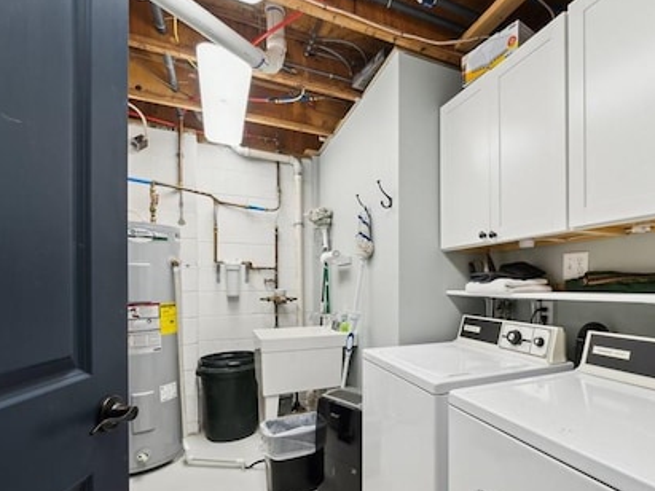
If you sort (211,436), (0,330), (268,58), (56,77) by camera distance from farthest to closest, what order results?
1. (211,436)
2. (268,58)
3. (56,77)
4. (0,330)

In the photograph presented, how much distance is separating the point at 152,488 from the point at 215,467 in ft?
1.22

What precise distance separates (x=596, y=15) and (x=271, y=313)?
3172mm

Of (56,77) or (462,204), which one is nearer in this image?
(56,77)

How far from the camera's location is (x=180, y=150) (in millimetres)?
3471

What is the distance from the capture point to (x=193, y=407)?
3.17 m

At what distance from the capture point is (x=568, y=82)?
1236 millimetres

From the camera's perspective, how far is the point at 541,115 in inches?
52.9

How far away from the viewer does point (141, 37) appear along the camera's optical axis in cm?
227

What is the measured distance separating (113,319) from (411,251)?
1409 mm

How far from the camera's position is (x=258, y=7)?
7.44 feet

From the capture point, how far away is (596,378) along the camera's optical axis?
1.06 meters

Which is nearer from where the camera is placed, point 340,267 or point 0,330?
point 0,330

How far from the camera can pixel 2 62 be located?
737 millimetres

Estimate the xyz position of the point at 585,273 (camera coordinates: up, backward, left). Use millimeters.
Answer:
(-126, -1424, -1178)

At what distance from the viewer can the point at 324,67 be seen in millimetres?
2644

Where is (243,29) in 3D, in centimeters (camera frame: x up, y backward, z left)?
(128, -242, 46)

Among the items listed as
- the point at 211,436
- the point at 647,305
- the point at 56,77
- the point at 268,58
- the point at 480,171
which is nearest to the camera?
the point at 56,77

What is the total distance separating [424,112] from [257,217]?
6.74 feet

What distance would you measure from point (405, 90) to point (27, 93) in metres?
1.70

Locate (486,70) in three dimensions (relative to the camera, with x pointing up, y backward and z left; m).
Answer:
(0.83, -1.69, -0.79)

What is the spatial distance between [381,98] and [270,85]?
106 cm

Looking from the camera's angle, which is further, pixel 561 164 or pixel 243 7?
pixel 243 7
